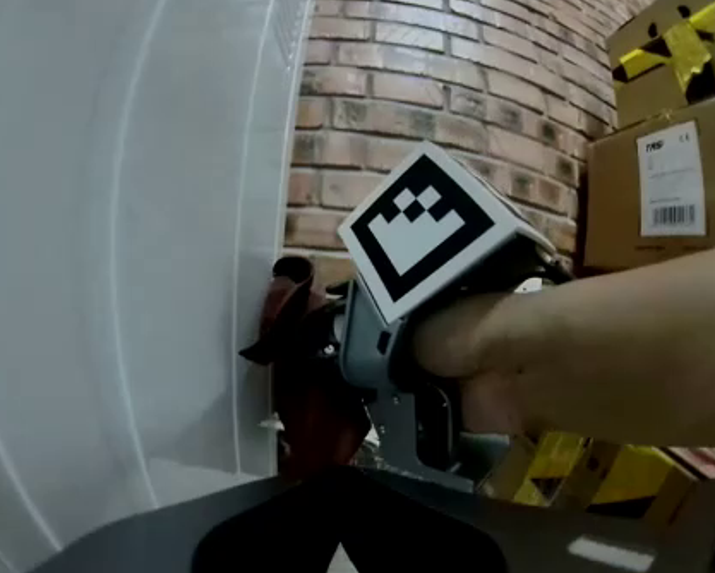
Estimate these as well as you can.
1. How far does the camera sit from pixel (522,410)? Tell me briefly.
The depth is 10.2 cm.
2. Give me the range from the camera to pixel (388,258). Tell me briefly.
I'd estimate 12.9 cm.
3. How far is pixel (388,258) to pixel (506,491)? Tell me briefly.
34.0 cm or so.
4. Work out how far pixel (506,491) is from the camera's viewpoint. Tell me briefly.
Depth: 24.2 cm.
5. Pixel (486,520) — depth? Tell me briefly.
It's roughly 3.8 cm from the lens.
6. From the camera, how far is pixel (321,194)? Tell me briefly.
Close to 38.0 cm.
